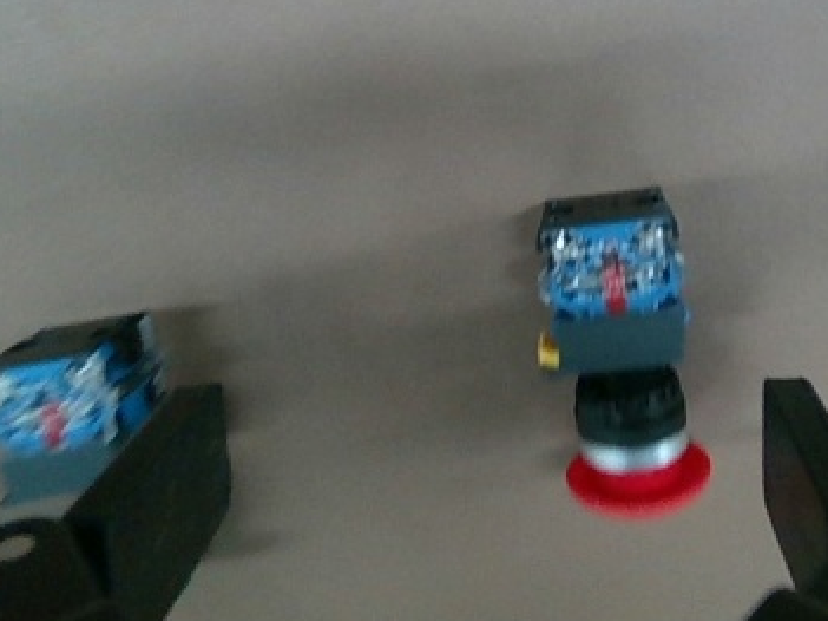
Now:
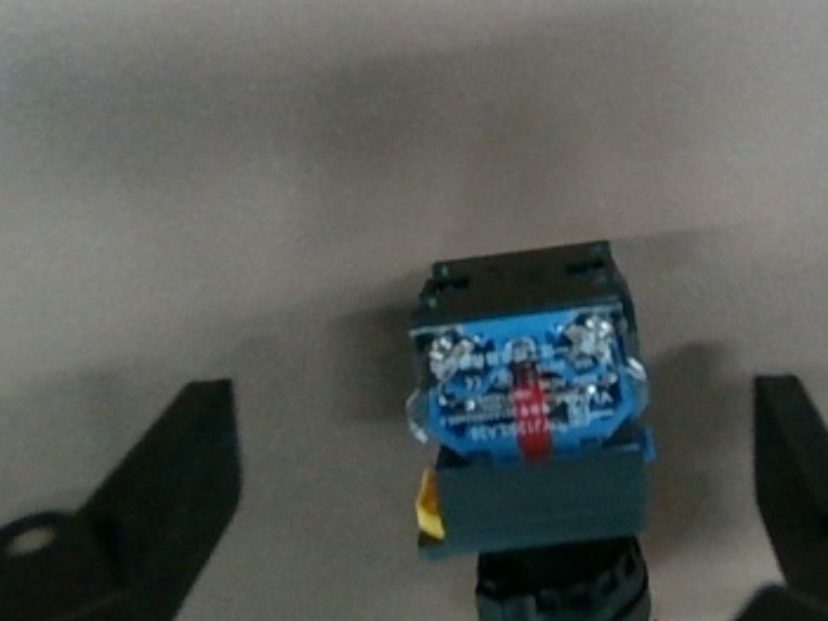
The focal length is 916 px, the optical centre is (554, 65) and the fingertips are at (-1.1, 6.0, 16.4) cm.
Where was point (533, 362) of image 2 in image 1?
[615, 253]
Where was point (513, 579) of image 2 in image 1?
[601, 391]
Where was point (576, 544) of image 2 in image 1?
[640, 370]
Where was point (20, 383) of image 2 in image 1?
[273, 277]
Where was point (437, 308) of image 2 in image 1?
[554, 222]
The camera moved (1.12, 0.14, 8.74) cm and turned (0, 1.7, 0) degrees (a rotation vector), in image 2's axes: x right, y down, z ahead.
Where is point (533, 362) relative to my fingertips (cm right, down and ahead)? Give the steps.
Same point in image 1: (615, 253)
Lens distortion: small
Without the rotation = (615, 253) rotated by (0, -1.7, 0) degrees = (588, 253)
Shift in y = 253 - 362 = -109 px
Pixels from centre = 253 - 65 = 188 px
Depth = (focal length * move down - pixels from centre * move ahead) / shift = (916 * 0.14 - 188 * 8.74) / (-109) = (128.24 - 1643.12) / (-109) = -1514.88 / (-109) = 13.9 cm
Right of the camera = (x - centre x) * depth / focal length = (533 - 554) * 13.9 / 916 = -0.3 cm
Down from the camera = (y - centre y) * depth / focal length = (362 - 65) * 13.9 / 916 = 4.5 cm
From the fingertips = (right, down, depth) - fingertips = (-0.3, 4.5, 13.9) - (-1.1, 6.0, 16.4) = (0.8, -1.5, -2.5) cm
Between the fingers? maybe
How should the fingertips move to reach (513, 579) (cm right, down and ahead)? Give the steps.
Same point in image 1: (601, 391)
Lens distortion: small
Without the rotation = (601, 391) rotated by (0, -1.7, 0) degrees = (574, 391)
Shift in y = 391 - 579 = -188 px
Pixels from centre = 391 - 65 = 326 px
Depth = (focal length * move down - pixels from centre * move ahead) / shift = (916 * 0.14 - 326 * 8.74) / (-188) = (128.24 - 2849.24) / (-188) = -2721 / (-188) = 14.5 cm
Right of the camera = (x - centre x) * depth / focal length = (513 - 554) * 14.5 / 916 = -0.6 cm
Down from the camera = (y - centre y) * depth / focal length = (579 - 65) * 14.5 / 916 = 8.1 cm
From the fingertips = (right, down, depth) - fingertips = (-0.6, 8.1, 14.5) - (-1.1, 6.0, 16.4) = (0.5, 2.1, -1.9) cm
Between the fingers? no
